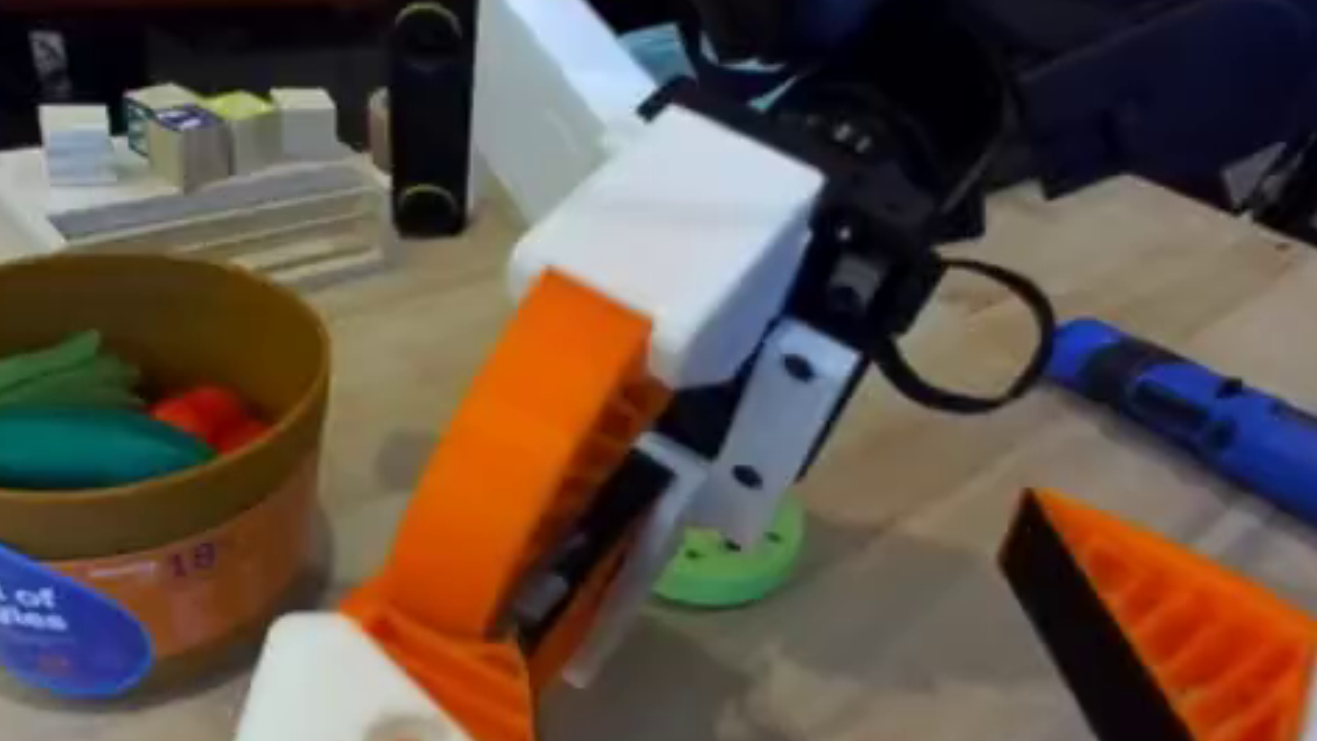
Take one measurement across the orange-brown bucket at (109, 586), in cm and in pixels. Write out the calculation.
Actual size ≈ 15.4 cm
Edge pixels: (87, 254), (87, 695)
Size in the image = 695 − 254 = 441 px
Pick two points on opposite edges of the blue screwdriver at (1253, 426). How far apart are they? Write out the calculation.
Actual size ≈ 4.2 cm
Edge pixels: (1228, 476), (1268, 397)
Size in the image = √((1268 − 1228)² + (476 − 397)²) = 89 px
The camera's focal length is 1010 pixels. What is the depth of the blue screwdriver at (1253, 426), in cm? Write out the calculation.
Distance = focal length × actual size ÷ size in the image = 1010 × 4.2 ÷ 89 = 47.7 cm
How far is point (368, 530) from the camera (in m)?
0.410
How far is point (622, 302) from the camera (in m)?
0.171
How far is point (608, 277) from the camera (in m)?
0.174
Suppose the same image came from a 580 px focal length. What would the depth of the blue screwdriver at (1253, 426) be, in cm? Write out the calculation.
Distance = focal length × actual size ÷ size in the image = 580 × 4.2 ÷ 89 = 27.4 cm
